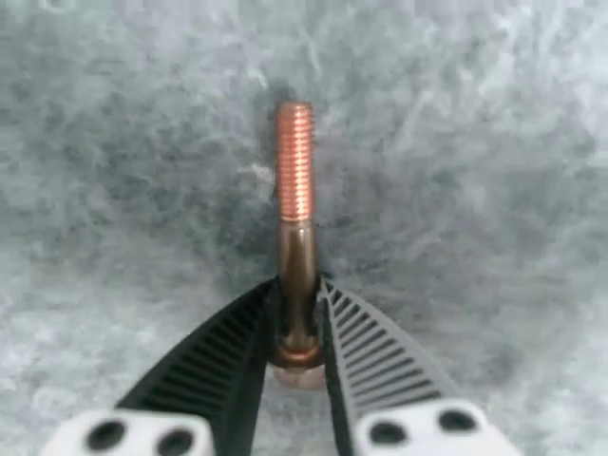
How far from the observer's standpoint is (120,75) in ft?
0.34

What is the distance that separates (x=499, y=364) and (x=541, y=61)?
84 millimetres

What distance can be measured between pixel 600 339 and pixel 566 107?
0.07 m

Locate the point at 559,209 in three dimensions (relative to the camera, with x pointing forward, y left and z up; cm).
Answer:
(11.2, -6.6, 0.5)

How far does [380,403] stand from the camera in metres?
0.08

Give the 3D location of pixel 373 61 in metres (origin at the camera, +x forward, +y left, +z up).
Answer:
(0.101, -0.016, 0.039)

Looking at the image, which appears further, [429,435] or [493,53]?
[493,53]

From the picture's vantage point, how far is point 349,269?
119mm

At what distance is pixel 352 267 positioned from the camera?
4.66 inches

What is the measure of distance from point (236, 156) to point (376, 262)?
4.7cm

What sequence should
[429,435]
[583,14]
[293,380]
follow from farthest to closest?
[293,380], [583,14], [429,435]

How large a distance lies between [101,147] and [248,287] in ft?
0.17

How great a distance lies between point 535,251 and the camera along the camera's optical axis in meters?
0.12

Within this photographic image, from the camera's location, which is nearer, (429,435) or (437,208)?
(429,435)

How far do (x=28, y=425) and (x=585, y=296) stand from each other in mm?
176

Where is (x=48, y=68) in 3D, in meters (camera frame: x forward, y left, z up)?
(0.103, 0.061, 0.038)

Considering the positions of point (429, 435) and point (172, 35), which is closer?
point (429, 435)

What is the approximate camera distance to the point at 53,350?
0.13 metres

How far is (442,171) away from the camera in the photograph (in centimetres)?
10.9

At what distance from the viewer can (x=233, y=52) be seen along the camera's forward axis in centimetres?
10.1

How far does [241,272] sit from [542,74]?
90 millimetres

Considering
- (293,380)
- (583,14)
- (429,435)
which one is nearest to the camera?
(429,435)

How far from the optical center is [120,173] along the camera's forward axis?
111 mm
